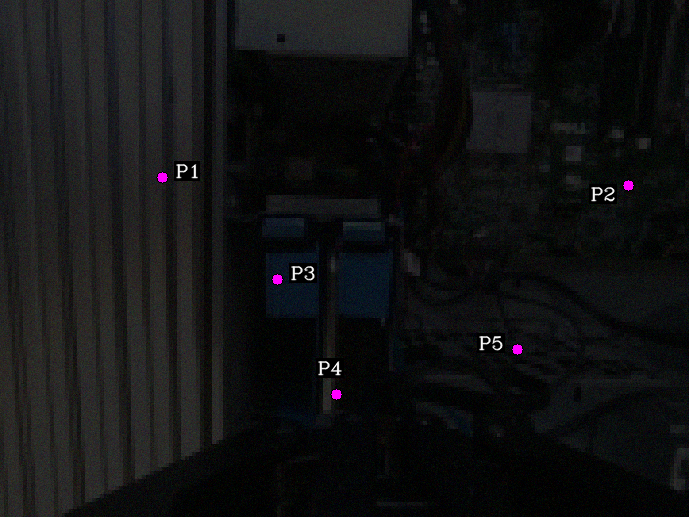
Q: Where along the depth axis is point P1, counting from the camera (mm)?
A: 315 millimeters
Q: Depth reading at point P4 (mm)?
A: 186 millimeters
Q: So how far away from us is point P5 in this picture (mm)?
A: 289 millimeters
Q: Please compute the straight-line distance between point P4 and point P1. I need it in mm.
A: 221 millimeters
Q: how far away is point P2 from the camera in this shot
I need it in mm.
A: 308 millimeters
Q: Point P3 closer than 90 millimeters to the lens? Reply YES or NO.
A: NO
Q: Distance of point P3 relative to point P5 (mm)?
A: 195 millimeters
